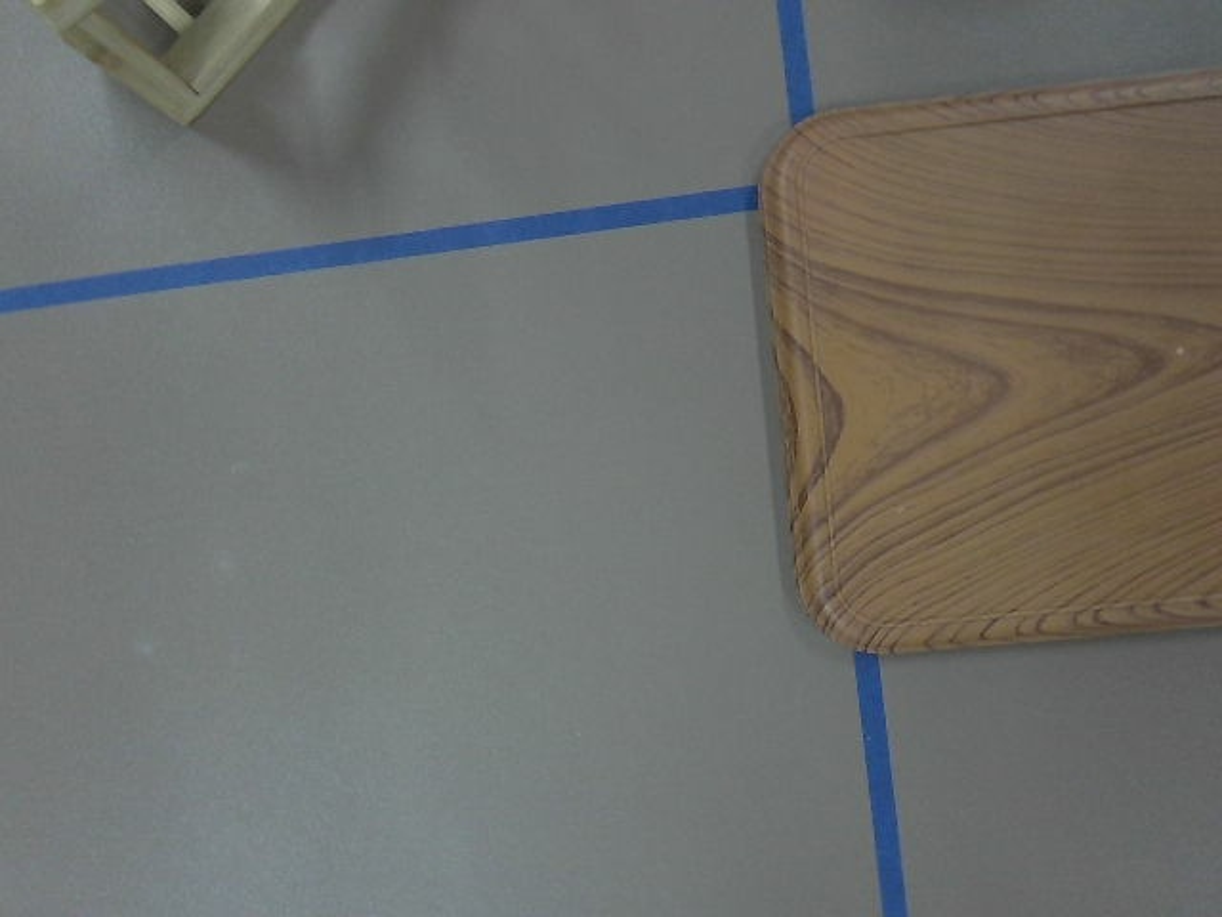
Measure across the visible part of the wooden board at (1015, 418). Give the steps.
Physical span ≈ 21.1 cm
Edges: (988, 98), (1035, 639)
Span in pixels = √((1035 − 988)² + (639 − 98)²) = 543 px
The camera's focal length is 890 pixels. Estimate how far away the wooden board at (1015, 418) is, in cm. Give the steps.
Distance from the camera = focal length × physical span ÷ span in pixels = 890 × 21.1 ÷ 543 = 34.6 cm
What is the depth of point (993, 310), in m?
0.345
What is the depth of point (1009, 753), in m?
0.359
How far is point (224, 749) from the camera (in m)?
0.379
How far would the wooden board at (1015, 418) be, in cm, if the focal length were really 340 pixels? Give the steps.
Distance from the camera = focal length × physical span ÷ span in pixels = 340 × 21.1 ÷ 543 = 13.2 cm
